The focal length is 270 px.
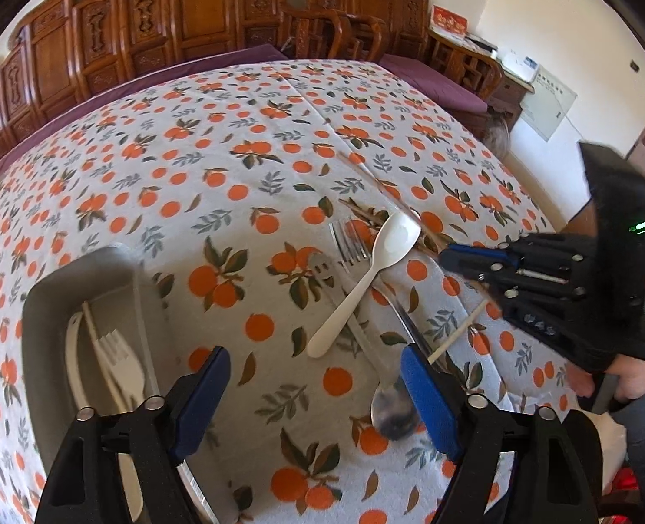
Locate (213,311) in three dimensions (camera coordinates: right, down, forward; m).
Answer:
(-0.080, 0.036, 0.184)

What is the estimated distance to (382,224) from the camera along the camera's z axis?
244 millimetres

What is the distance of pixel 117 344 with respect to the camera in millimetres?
138

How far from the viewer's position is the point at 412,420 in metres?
0.160

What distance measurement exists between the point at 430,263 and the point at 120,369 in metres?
0.271

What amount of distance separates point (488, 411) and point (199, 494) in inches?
5.10

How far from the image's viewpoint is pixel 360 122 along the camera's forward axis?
352 millimetres

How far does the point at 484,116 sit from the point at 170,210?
1.253 metres

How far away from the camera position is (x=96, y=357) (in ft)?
0.471

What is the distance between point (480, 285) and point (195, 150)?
348 mm

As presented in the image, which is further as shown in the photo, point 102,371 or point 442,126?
point 442,126

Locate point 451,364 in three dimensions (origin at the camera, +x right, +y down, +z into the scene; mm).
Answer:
(105, 81, 186)

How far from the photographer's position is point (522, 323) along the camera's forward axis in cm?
11.8

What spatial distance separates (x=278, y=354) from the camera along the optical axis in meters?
0.175

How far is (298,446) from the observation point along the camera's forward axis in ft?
0.472

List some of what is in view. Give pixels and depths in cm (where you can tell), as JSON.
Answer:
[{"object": "grey metal tray", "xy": [57, 287]}, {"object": "steel spoon", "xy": [389, 411], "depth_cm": 16.0}]

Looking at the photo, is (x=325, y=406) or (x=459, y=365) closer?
(x=325, y=406)
